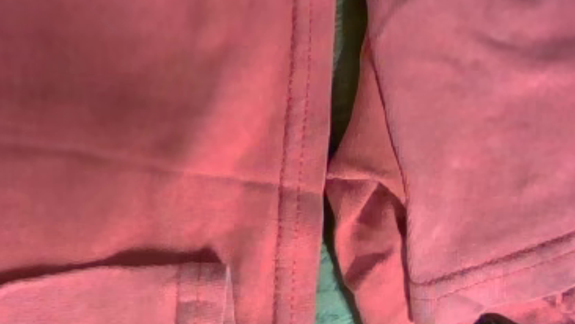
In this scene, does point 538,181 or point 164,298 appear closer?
point 164,298

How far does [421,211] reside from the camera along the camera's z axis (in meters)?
0.17

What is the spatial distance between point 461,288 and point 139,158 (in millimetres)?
117

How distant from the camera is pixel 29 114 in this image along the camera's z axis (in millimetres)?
153

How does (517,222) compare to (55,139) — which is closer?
(55,139)

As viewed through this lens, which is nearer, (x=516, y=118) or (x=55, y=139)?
(x=55, y=139)

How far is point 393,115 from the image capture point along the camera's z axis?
0.17 m

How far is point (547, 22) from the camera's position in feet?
0.59

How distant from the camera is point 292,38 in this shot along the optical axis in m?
0.17

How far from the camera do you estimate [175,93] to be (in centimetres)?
16.2

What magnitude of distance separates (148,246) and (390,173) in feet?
0.27

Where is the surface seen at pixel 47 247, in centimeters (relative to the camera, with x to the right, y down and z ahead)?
(-7.7, 2.8, 15.7)

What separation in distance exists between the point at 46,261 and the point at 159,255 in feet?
0.12

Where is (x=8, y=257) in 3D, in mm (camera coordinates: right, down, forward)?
(-89, 31, 154)

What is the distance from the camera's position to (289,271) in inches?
6.85

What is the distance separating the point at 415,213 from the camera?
0.17 metres

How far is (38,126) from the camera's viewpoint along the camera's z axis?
15.4 cm

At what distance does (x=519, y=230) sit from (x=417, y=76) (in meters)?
0.07

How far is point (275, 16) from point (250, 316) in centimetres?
10.0

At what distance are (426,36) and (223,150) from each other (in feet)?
0.25

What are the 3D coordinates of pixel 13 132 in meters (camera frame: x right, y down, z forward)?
(-0.087, -0.009, 0.152)
